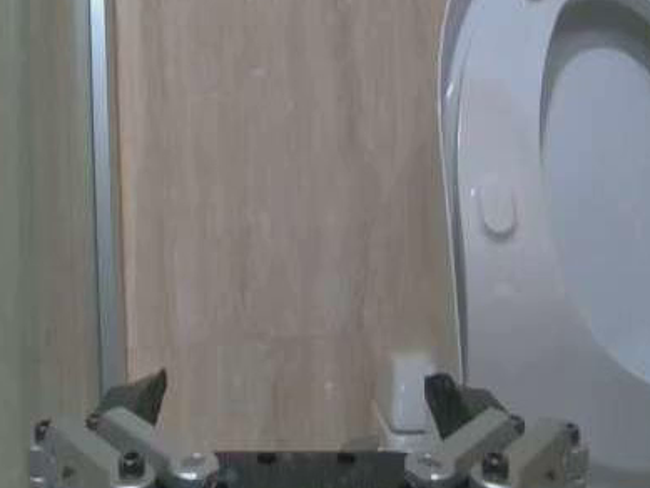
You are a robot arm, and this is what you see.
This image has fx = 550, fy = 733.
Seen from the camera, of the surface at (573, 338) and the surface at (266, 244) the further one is the surface at (266, 244).
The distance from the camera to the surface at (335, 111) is 32 inches.
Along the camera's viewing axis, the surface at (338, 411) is 31 inches out.
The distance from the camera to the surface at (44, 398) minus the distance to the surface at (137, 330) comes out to -6 inches.
